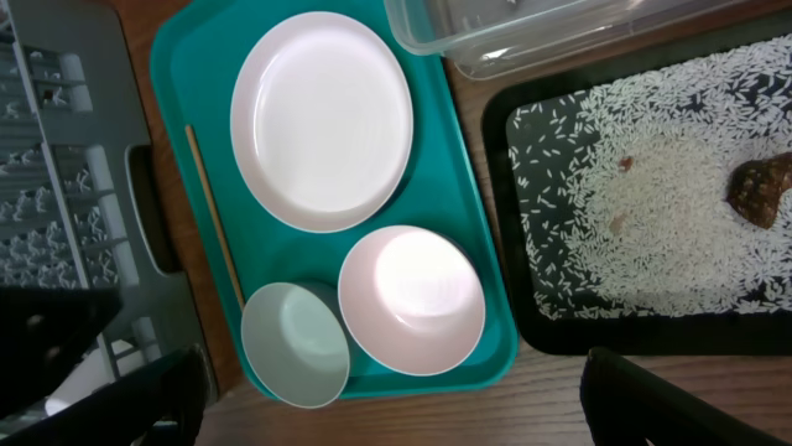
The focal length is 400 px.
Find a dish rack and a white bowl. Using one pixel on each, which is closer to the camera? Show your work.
Dish rack: pixel (83, 240), depth ≈ 39.2 cm
White bowl: pixel (411, 292), depth ≈ 35.1 cm
Comparison: 35.1 < 39.2
Answer: white bowl
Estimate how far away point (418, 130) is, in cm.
33.0
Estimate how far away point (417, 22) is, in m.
0.24
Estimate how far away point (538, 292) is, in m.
0.31
